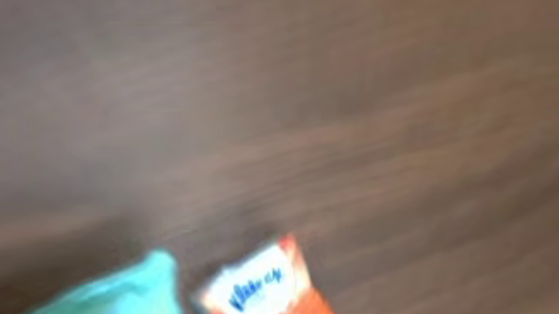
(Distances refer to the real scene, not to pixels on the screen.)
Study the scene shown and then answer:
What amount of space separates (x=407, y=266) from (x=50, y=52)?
0.20 metres

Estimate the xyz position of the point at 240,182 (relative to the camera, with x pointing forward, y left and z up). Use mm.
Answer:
(267, 18, -13)

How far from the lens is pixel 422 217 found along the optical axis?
0.29 m

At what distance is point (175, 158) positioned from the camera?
260mm

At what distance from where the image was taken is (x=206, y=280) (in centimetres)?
25.6

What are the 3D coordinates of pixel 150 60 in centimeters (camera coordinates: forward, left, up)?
(26.2, 5.8, 4.3)

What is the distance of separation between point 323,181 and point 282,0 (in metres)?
0.09

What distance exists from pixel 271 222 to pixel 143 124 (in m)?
0.07

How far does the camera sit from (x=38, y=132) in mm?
244

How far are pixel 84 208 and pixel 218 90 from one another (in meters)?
0.08

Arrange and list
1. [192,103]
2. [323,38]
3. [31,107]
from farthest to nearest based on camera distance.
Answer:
[323,38] → [192,103] → [31,107]

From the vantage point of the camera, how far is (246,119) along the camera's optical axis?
10.72 inches

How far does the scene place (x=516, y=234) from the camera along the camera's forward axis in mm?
313

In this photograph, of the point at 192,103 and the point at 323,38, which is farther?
the point at 323,38

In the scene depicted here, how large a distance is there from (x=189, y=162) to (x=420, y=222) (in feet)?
0.41

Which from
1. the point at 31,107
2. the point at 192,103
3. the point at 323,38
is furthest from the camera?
the point at 323,38

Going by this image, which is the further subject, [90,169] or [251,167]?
[251,167]

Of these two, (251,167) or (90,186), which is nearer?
(90,186)

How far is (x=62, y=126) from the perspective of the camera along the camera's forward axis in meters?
0.25

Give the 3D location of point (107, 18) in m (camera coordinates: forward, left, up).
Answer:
(0.259, 0.075, 0.060)

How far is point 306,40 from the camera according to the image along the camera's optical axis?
287 mm

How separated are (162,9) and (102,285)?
0.13 metres

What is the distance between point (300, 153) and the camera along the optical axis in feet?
0.91
